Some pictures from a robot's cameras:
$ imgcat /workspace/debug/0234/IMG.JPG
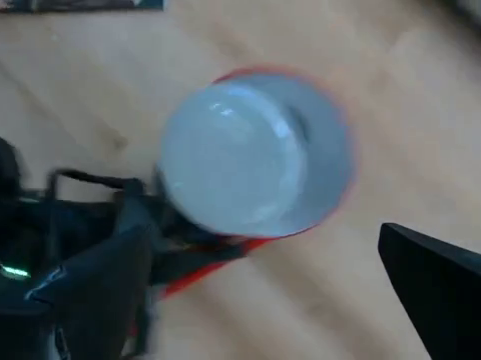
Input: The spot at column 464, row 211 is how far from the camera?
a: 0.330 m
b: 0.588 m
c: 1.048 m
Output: a
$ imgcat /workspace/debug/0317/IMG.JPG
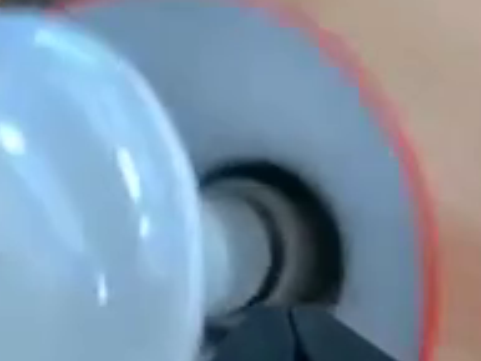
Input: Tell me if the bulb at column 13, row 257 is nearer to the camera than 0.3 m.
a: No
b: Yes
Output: b
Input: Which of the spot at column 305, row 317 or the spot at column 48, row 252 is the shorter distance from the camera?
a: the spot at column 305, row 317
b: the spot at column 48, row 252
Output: a
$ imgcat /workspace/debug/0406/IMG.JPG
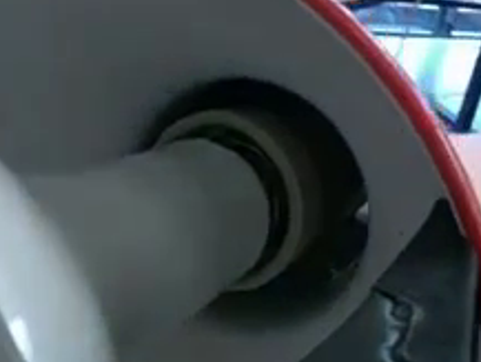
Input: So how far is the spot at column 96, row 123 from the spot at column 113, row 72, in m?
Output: 0.013 m
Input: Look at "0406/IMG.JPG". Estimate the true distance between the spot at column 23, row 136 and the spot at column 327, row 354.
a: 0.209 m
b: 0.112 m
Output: b
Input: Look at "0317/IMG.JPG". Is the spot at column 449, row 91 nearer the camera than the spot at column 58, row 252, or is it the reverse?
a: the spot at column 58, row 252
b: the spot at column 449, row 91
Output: a
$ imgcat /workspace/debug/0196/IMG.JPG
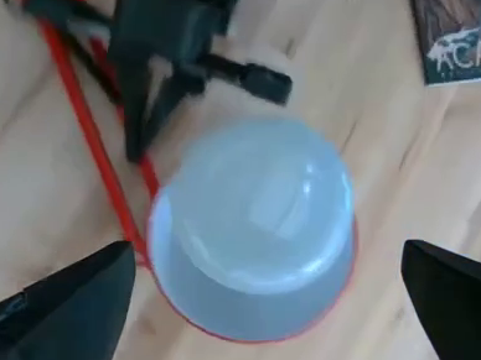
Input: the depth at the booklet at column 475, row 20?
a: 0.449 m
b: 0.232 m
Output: a
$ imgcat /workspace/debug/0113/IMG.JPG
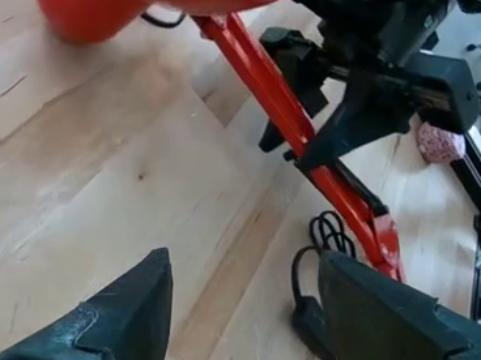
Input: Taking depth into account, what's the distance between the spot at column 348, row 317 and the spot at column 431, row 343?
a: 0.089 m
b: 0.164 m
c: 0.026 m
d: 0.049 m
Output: c
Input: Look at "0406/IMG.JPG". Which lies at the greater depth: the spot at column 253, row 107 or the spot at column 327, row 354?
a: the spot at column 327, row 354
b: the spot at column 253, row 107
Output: b
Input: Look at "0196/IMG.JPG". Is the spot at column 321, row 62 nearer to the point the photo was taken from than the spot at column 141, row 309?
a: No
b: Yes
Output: a
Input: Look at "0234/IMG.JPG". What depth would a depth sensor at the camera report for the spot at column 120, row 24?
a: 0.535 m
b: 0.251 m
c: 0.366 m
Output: c
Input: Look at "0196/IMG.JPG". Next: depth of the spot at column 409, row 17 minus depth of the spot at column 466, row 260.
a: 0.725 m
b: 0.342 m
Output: b
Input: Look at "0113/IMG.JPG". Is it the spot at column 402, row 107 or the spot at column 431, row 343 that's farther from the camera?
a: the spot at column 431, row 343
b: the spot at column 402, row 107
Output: b
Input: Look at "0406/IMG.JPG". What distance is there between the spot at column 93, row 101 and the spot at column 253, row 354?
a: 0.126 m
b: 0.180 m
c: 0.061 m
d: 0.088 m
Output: c
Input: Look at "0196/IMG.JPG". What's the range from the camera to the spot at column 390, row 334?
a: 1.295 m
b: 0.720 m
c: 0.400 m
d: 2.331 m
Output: c
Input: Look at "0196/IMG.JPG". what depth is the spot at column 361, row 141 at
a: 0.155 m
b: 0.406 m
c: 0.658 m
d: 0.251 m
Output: b
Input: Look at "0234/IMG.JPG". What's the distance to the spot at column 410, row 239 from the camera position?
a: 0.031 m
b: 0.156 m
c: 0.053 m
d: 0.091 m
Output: d
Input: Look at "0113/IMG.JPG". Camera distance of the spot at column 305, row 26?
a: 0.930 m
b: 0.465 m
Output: b
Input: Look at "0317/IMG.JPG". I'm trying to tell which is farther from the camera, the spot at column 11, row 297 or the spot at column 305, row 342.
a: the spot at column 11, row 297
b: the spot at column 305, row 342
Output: a
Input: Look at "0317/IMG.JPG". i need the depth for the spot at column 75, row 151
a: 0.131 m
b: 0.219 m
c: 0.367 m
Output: a
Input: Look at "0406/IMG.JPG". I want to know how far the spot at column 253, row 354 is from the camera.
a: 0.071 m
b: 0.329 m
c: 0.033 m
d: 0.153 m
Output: d
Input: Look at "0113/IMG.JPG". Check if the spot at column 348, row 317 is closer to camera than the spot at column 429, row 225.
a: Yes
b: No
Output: a
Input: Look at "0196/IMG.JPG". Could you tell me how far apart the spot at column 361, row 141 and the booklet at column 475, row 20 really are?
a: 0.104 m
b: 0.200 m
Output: b
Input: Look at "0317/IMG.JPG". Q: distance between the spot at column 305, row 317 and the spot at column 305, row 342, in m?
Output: 0.010 m
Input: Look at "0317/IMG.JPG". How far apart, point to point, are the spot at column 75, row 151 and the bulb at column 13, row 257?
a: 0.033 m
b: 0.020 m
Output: b
